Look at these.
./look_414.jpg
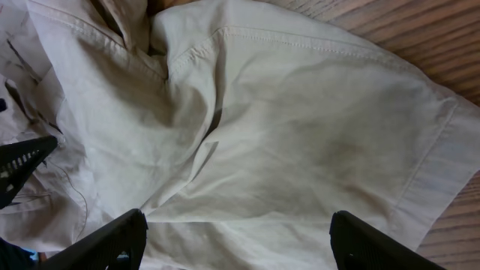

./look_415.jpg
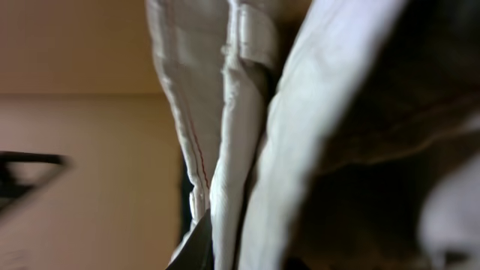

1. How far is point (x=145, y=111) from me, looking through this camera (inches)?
37.9
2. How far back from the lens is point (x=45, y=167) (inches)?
11.4
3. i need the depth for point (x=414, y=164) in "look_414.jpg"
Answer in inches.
6.2
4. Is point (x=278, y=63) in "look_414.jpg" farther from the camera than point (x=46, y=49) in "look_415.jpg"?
no
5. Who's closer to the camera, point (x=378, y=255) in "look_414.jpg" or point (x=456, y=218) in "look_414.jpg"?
point (x=378, y=255) in "look_414.jpg"
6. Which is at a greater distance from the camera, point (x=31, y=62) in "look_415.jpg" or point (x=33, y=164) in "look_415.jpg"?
point (x=31, y=62) in "look_415.jpg"
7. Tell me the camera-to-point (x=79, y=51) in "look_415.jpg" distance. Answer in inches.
22.9
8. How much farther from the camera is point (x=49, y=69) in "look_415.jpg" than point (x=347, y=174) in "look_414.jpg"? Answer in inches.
18.5
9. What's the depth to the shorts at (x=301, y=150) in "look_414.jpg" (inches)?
6.8
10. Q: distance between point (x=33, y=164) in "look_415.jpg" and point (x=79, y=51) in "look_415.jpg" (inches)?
15.9
